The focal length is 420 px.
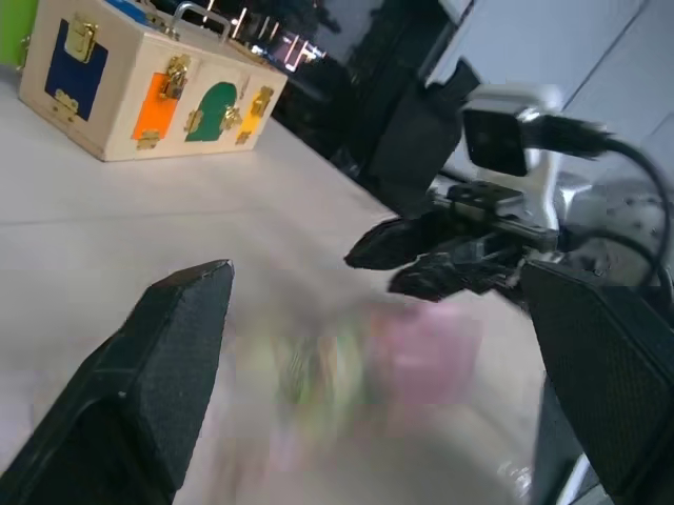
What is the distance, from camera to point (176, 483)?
67mm

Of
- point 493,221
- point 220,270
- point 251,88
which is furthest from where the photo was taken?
point 251,88

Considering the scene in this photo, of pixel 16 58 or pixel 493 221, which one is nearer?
pixel 493 221

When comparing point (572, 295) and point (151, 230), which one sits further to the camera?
point (151, 230)

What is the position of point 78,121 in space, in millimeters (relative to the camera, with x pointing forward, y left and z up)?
(366, 231, 119)

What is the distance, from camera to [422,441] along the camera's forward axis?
285mm

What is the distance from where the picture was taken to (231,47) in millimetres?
502

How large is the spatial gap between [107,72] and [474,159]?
302mm

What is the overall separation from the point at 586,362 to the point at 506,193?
18.8cm

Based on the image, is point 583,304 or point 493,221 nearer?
point 583,304

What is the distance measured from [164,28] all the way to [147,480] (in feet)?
1.276

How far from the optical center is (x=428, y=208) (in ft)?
0.887

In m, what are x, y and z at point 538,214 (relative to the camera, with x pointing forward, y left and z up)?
(0.243, -0.119, 0.024)

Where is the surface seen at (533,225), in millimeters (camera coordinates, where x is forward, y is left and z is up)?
(226, -107, 16)

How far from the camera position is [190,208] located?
1.264ft

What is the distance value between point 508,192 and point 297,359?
0.174 m

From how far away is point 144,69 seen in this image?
343 millimetres

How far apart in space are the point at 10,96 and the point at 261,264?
11.32 inches

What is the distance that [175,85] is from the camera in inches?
15.04

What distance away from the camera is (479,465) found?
297 millimetres

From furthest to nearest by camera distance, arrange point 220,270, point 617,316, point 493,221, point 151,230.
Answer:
point 151,230
point 493,221
point 220,270
point 617,316

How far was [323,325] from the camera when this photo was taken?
13.20 inches
